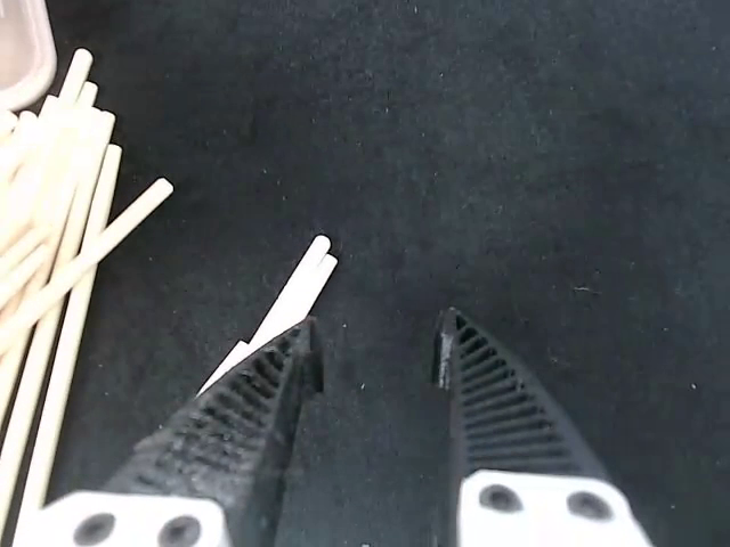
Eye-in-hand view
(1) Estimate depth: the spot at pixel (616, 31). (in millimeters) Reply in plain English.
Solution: Estimated at 189 mm.
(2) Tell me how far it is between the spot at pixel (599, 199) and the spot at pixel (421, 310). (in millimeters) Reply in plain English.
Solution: Around 71 mm, point to point.
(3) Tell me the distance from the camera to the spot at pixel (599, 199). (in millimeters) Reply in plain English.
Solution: Close to 176 mm.
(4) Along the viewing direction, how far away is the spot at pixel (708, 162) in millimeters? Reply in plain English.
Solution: It's 177 mm away.
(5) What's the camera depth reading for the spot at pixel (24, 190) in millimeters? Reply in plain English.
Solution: Somewhere near 175 mm.
